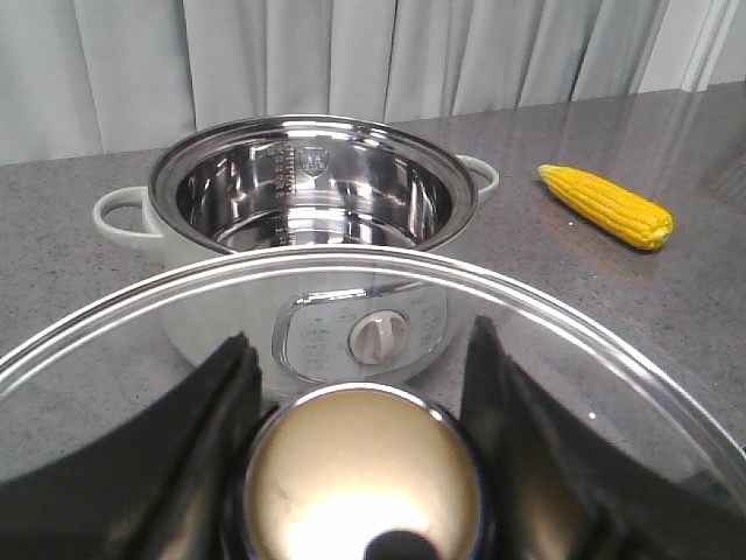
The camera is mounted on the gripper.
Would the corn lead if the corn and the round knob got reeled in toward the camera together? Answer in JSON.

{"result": "no"}

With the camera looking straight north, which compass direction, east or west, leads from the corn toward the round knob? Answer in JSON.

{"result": "west"}

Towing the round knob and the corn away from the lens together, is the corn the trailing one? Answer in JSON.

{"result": "no"}

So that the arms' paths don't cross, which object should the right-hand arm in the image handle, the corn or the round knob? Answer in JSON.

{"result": "the corn"}

